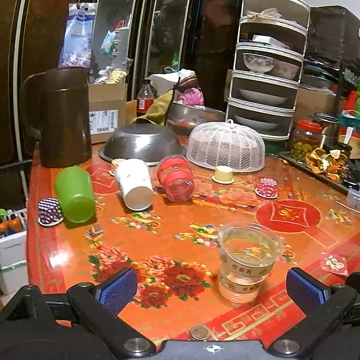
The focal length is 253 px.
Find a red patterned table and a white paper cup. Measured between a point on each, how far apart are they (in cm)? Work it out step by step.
Red patterned table: at (289, 215), depth: about 48.9 cm
White paper cup: at (134, 184), depth: about 39.9 cm
Gap across the image: about 28.7 cm
Depth gap = 48.9 - 39.9 = 9.0 cm
Distance = sqrt(gap across the image^2 + depth gap^2) = sqrt(28.7^2 + 9.0^2) = 30.1 cm
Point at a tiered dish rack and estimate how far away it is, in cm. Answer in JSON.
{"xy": [267, 74], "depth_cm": 69.6}
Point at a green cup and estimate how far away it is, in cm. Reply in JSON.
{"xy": [75, 194], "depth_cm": 34.6}
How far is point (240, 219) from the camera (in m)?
0.452
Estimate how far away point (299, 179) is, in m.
0.670
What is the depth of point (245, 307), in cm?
28.5
